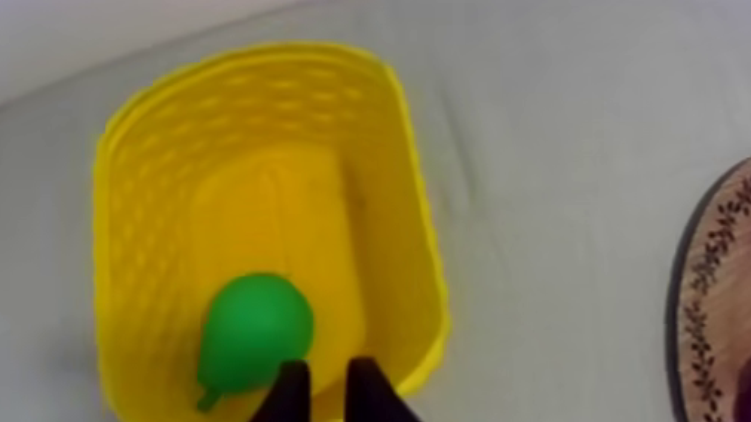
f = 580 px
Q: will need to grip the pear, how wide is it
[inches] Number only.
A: 2.8
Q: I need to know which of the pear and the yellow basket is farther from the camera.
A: pear
